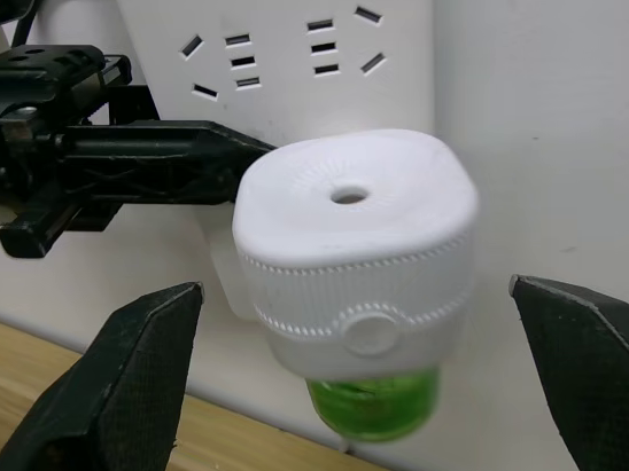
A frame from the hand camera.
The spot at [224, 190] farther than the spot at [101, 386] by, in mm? The spot at [224, 190] is 78 mm farther back.
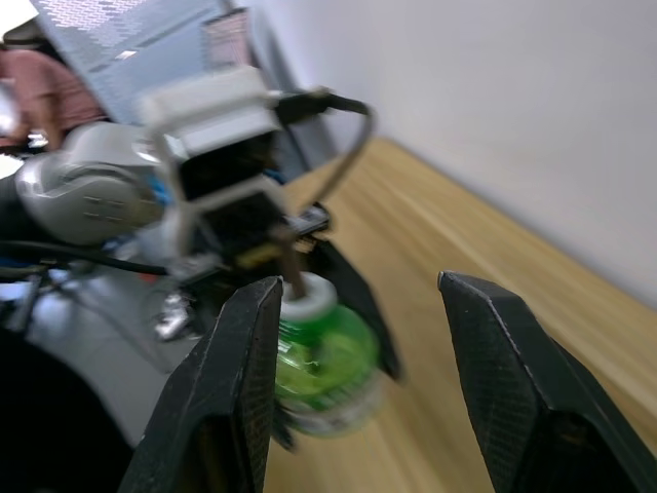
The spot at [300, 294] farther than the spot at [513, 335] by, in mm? The spot at [300, 294] is 82 mm farther back.
